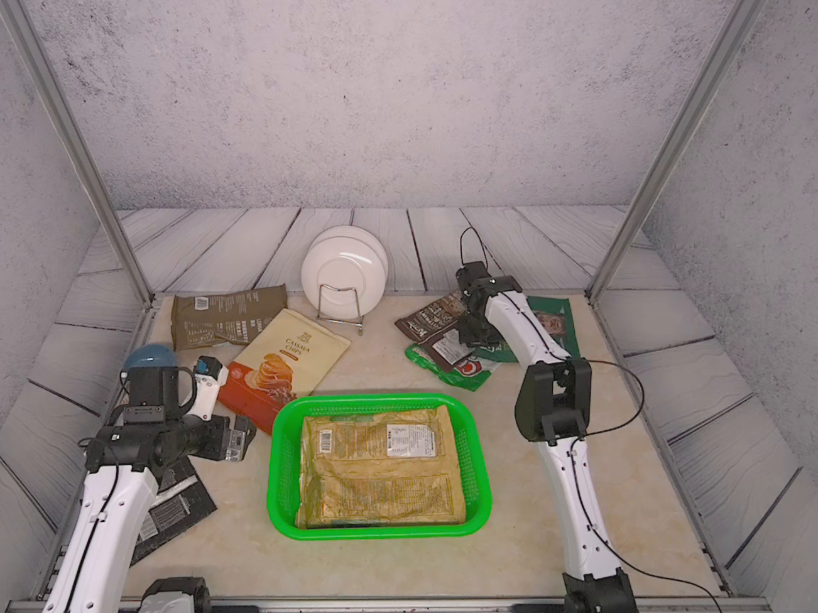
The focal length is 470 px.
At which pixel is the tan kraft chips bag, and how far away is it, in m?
(391, 466), 0.886 m
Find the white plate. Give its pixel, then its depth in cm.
(344, 272), 108.7 cm
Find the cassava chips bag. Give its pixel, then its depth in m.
(289, 356), 1.079 m
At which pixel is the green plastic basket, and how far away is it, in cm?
(285, 426), 89.4 cm
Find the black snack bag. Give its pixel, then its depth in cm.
(183, 499), 88.4 cm
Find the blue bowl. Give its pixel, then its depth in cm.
(151, 357), 106.6 cm
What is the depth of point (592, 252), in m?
1.174
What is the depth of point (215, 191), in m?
1.052
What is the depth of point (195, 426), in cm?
67.1
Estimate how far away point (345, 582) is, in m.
0.798
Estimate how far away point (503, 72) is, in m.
0.864
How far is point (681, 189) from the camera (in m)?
0.956
